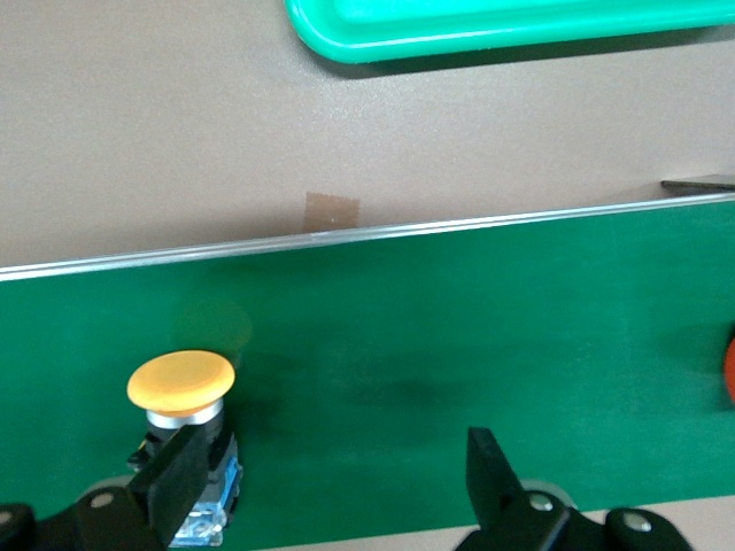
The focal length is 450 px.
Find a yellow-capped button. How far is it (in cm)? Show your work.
Location: (175, 385)
Edges: (129, 383), (232, 383)
Apparent size = 232 - 129 = 103 px
True size ~ 3.9 cm
Distance = focal length * true size / apparent size = 450 * 3.9 / 103 = 17.0 cm
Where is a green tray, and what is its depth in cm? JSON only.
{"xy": [350, 31], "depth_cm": 20.8}
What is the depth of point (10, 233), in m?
0.242
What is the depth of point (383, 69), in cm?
22.7
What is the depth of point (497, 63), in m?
0.229
